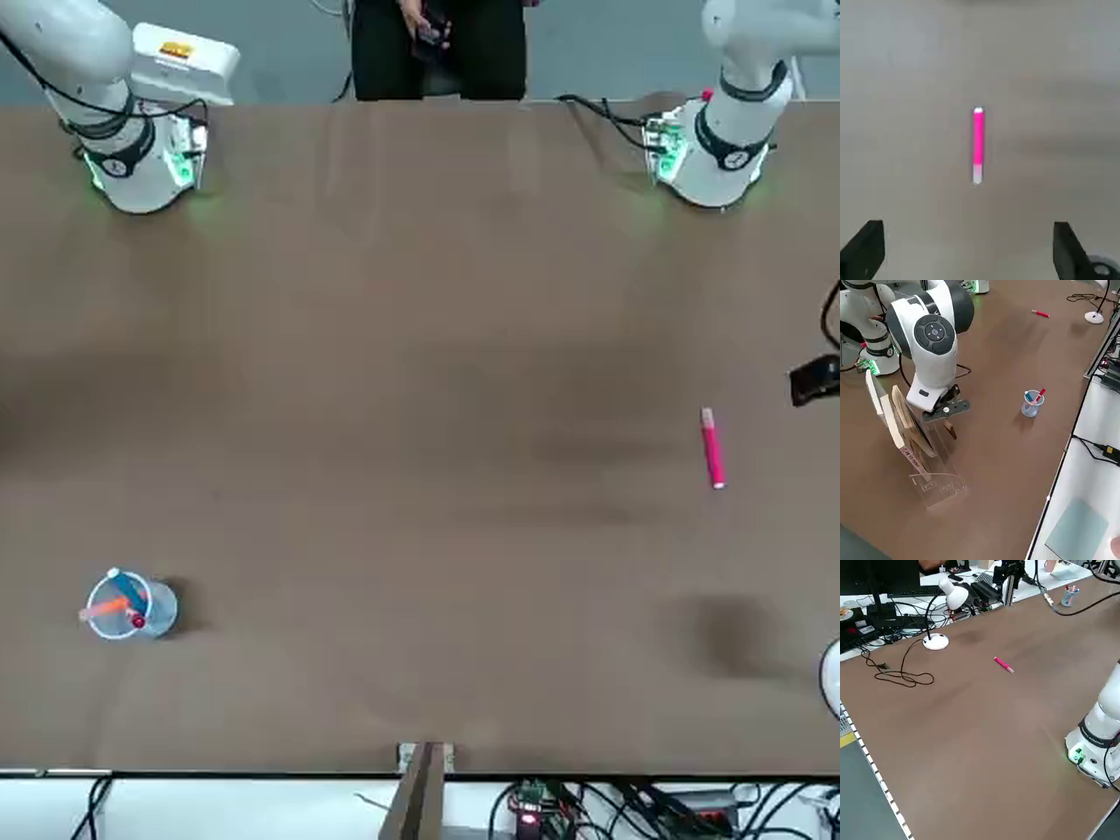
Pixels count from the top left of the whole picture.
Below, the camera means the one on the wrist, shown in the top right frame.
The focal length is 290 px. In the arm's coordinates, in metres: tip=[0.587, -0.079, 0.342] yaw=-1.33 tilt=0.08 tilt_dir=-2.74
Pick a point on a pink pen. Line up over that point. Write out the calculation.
Pink pen: at (978, 145)
Going straight down, the gripper lands at: (981, 121)
Error right in the image ~ -0.006 m
Error up in the image ~ -0.043 m
Image right, in the arm's axes = (cos(yaw), sin(yaw)) = (cos(-1.33), sin(-1.33)) = (0.238, -0.971)
Image up, in the arm's axes = (-sin(yaw), cos(yaw)) = (0.971, 0.238)
Move = error right * image right + error up * image up = -0.006 * (0.238, -0.971) + (-0.043) * (0.971, 0.238) = (-0.043, -0.004) m
New position = tip + move = (0.587, -0.079) + (-0.043, -0.004) = (0.544, -0.083) m
Distance to move = sqrt((-0.043)**2 + (-0.004)**2) = 0.043 m
Lined up already (within 0.02 m)? 0.043 >= 0.02, so no
